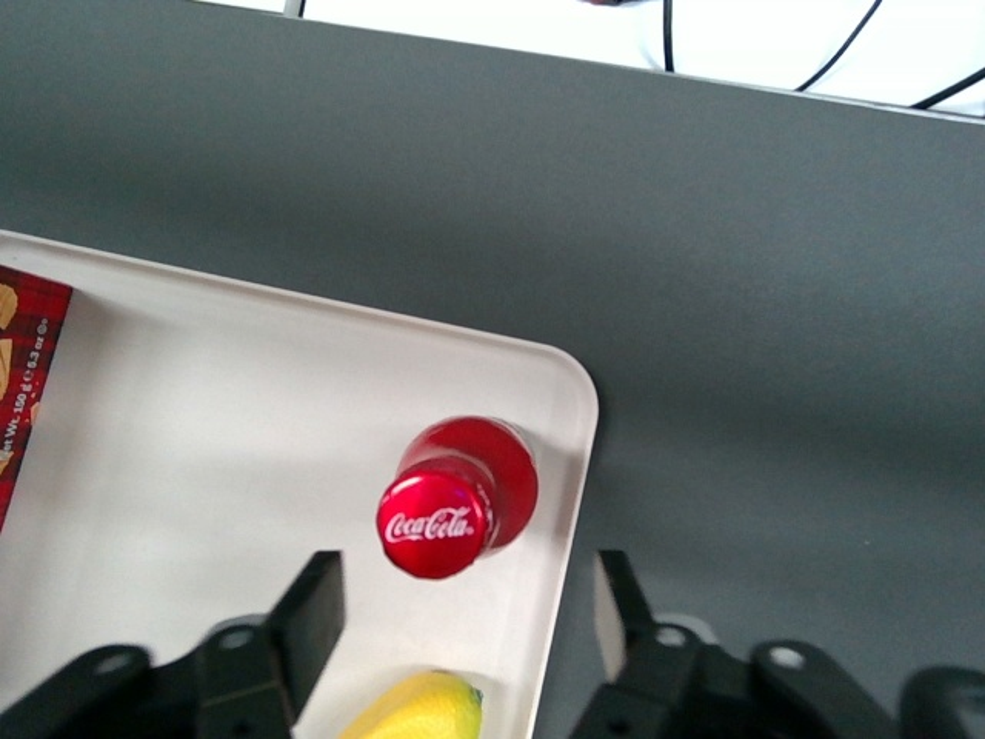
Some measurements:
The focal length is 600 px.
My fingers need to get to the coke bottle at x=457, y=501. Left or right, up or down, forward or back, by how much each? Roughly is fine. Tell me briefly.
I'd say 0 millimeters left, 24 millimeters up and 12 millimeters back.
